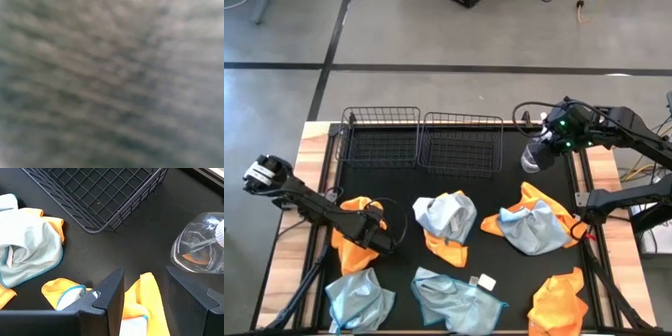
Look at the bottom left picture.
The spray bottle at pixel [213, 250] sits 12.0 centimeters from the gripper's fingertips.
